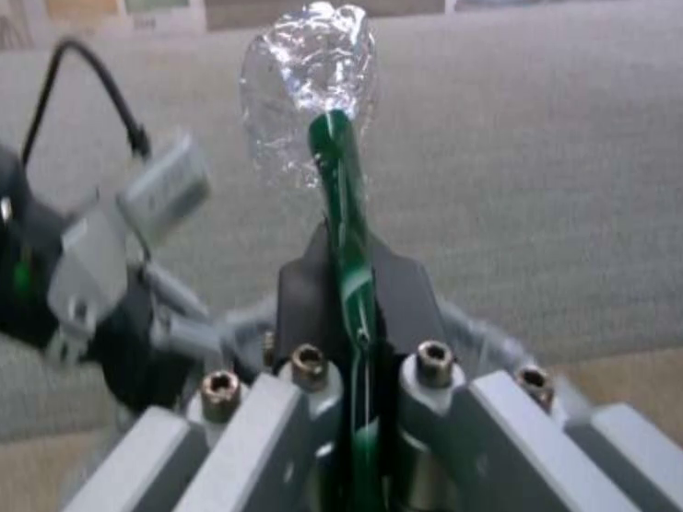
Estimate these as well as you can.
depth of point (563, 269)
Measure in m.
0.916 m

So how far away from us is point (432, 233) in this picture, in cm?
100.5 cm

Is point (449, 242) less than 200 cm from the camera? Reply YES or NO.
YES

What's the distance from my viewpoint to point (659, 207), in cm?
108.1 cm

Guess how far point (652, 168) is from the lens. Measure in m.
1.225 m

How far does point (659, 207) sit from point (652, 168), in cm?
18.5 cm

